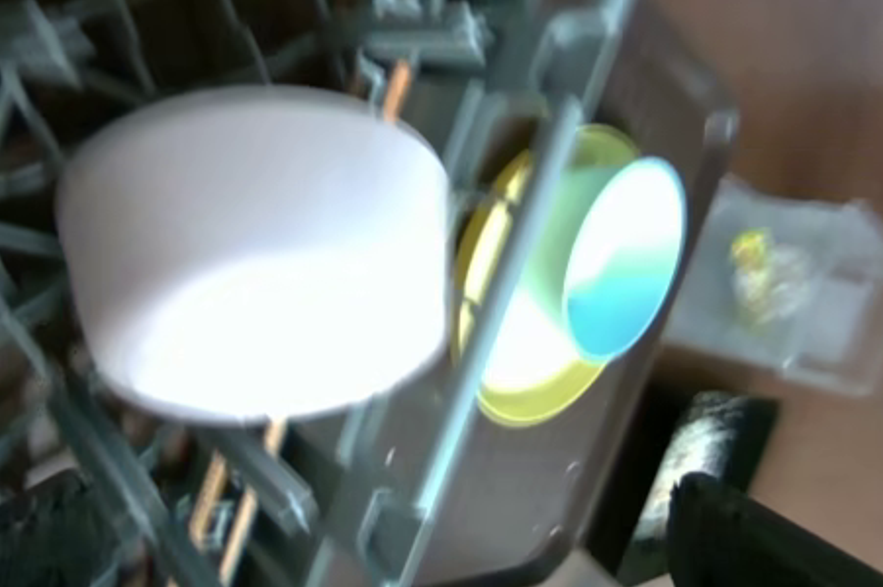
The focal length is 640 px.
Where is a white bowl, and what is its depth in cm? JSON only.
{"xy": [251, 202], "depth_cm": 15.1}
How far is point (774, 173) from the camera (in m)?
0.60
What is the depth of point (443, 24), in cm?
19.6
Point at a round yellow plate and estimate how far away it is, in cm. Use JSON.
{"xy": [517, 409], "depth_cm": 40.8}
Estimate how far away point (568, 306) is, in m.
0.42
